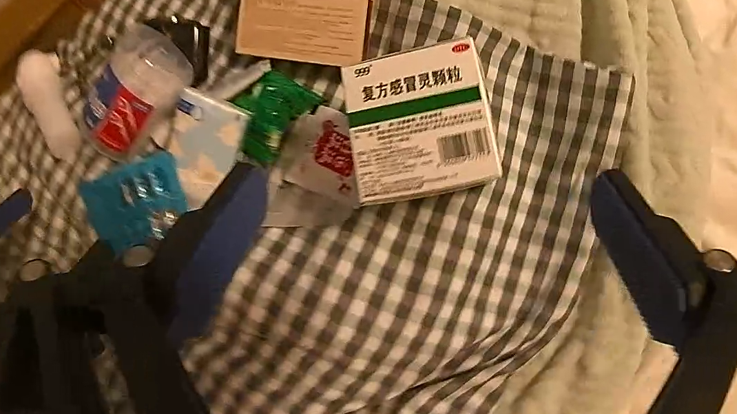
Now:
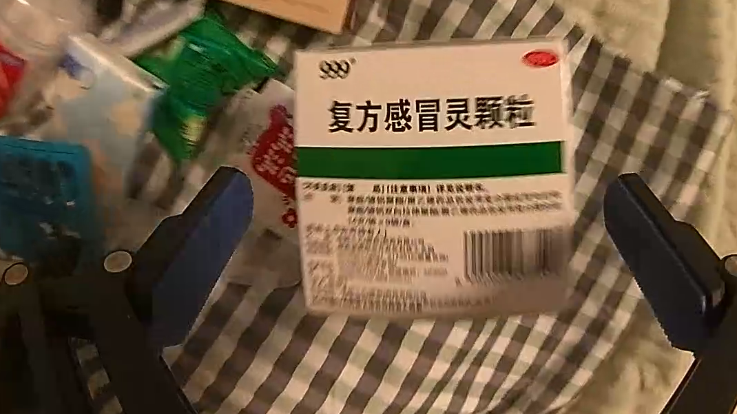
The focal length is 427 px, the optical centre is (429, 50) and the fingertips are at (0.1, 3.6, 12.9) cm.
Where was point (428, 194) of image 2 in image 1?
[416, 121]
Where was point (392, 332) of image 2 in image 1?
[421, 256]
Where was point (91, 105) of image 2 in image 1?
[204, 130]
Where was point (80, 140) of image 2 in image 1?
[193, 156]
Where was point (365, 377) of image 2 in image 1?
[406, 293]
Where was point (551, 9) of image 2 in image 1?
[492, 32]
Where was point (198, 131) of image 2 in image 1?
[277, 141]
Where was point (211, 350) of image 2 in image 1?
[296, 285]
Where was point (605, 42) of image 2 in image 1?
[537, 48]
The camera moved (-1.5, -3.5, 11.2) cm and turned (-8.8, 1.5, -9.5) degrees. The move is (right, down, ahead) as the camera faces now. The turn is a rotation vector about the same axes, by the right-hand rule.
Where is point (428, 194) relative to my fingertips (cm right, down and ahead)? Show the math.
Same point in image 1: (416, 121)
Lens distortion: small
Without the rotation = (416, 121) rotated by (8.8, -1.5, 9.5) degrees = (399, 51)
Shift in y = 51 - 194 = -143 px
Pixels from centre = 51 - 50 = 1 px
Depth = (focal length * move down - pixels from centre * move ahead) / shift = (427 * (-3.5) - 1 * 11.2) / (-143) = (-1494.5 - 11.2) / (-143) = -1505.7 / (-143) = 10.5 cm
Right of the camera: about 0.0 cm
Down from the camera: about 3.7 cm
Offset = (right, down, depth) - fingertips = (0.0, 3.7, 10.5) - (0.1, 3.6, 12.9) = (-0.1, 0.1, -2.4) cm
Would the fingertips close on that exact spot? yes
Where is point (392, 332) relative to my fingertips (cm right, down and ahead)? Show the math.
Same point in image 1: (421, 256)
Lens distortion: too large to triangulate
Estimated depth: about 16.2 cm
Right of the camera: about -1.7 cm
Down from the camera: about 12.8 cm
Offset = (right, down, depth) - fingertips = (-1.7, 12.8, 16.2) - (0.1, 3.6, 12.9) = (-1.8, 9.2, 3.3) cm
Would the fingertips close on that exact spot? no
